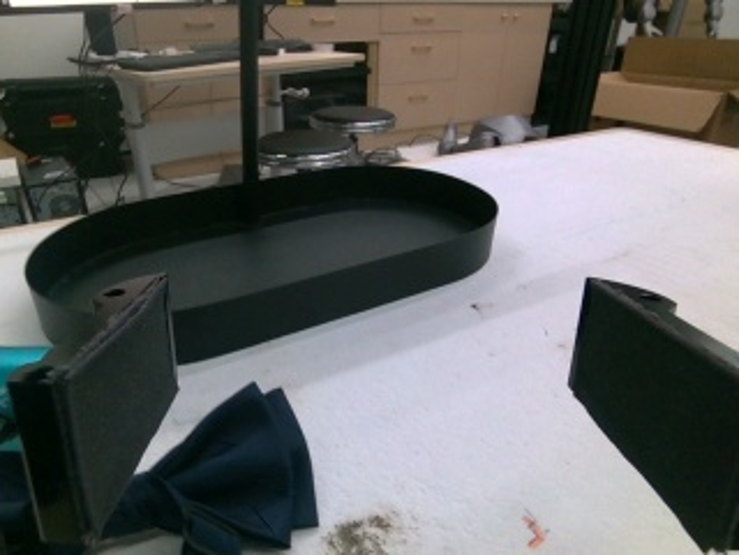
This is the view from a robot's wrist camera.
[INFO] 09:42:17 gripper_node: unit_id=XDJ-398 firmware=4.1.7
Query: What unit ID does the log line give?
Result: XDJ-398
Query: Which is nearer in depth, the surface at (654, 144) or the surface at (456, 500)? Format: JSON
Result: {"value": "surface at (456, 500)"}
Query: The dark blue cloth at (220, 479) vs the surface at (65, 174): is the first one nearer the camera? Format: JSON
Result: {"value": true}
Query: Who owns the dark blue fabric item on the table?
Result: Can't tell from the photo.
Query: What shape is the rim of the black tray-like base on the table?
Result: A long oval with rounded ends
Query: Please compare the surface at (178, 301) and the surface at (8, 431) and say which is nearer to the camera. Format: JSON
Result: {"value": "surface at (8, 431)"}
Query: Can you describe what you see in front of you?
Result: Your two black gripper fingers are on either side of a white table, with a black tray-like base and pole standing on it and a bunched dark blue fabric item near the left finger. Behind the table are round stools, a desk, wooden drawers and an open cardboard box.
